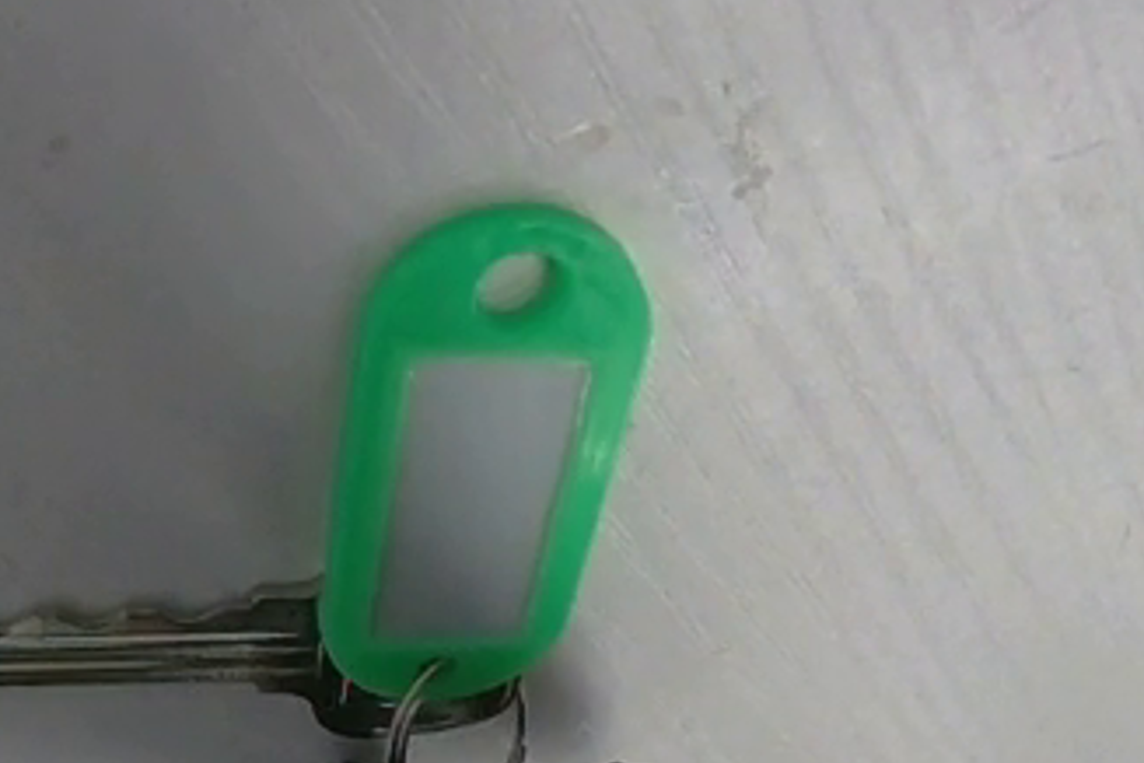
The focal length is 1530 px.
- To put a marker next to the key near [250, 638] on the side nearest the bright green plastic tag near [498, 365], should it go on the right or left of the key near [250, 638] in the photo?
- Right.
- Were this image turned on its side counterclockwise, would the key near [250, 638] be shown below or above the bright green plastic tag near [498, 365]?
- Below.
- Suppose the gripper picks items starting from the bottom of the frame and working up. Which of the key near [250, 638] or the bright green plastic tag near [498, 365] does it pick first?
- The key.
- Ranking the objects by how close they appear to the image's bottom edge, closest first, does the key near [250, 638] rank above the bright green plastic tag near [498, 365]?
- Yes.
